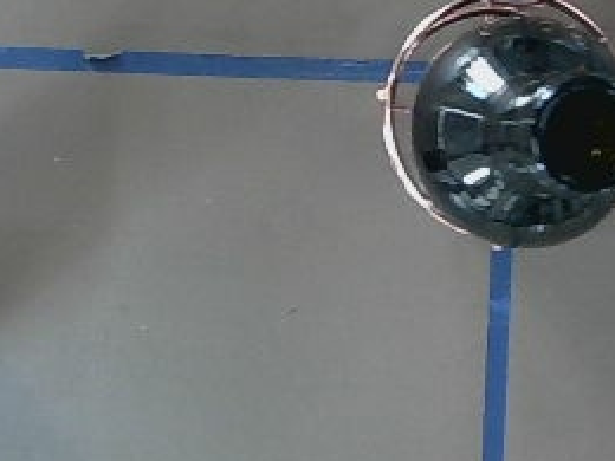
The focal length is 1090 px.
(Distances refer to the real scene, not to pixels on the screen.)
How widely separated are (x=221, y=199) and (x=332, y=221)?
0.165ft

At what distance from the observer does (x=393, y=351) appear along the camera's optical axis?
1.616 ft

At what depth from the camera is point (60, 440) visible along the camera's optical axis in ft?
1.668

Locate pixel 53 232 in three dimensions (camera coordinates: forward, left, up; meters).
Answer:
(0.499, 0.112, 0.000)

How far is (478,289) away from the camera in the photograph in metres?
0.487

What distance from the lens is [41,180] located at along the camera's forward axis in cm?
49.7

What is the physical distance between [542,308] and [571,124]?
267mm

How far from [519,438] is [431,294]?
75 millimetres

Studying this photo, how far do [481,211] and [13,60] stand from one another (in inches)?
10.25

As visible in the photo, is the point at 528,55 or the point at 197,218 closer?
the point at 528,55

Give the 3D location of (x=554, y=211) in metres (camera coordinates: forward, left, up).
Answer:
(0.311, -0.071, 0.005)

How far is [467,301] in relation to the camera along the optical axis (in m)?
0.488

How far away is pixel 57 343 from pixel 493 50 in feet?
0.883

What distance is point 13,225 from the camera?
500mm

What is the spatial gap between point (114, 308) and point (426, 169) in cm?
21.6

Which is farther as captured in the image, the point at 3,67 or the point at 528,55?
the point at 3,67

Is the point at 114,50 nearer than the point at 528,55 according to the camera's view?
No

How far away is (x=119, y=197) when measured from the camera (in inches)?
19.48

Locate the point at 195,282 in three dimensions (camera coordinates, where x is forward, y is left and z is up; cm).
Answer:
(49.6, 4.9, -2.3)

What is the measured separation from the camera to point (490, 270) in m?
0.485

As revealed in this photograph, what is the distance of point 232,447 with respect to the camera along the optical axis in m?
0.503
